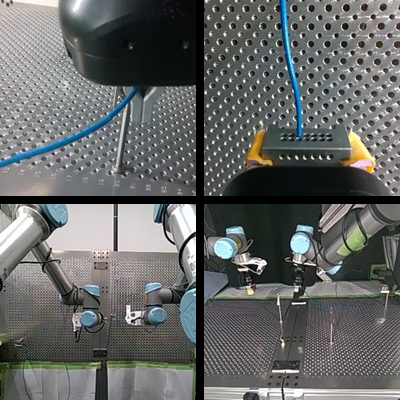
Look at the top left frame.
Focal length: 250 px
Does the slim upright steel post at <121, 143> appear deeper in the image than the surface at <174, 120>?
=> Nope
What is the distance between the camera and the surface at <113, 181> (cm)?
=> Roughly 31.1 centimeters from the viewpoint.
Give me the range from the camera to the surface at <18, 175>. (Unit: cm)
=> I'd say 31.6 centimeters.
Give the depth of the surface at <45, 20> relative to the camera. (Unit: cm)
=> Roughly 75.9 centimeters.
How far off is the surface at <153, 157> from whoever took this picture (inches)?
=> Approximately 13.6 inches.
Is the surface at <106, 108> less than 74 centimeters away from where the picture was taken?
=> Yep
